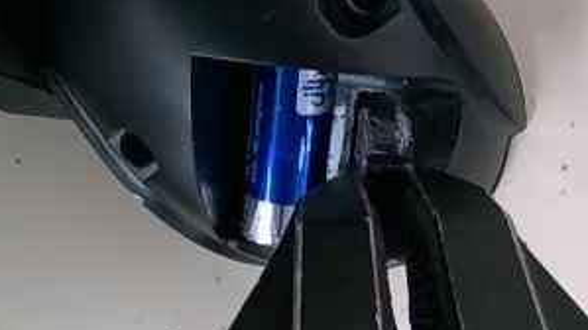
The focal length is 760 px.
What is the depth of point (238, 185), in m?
0.120
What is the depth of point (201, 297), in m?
0.148
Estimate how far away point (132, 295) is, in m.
0.152
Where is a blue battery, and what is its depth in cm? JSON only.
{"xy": [292, 112], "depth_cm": 11.2}
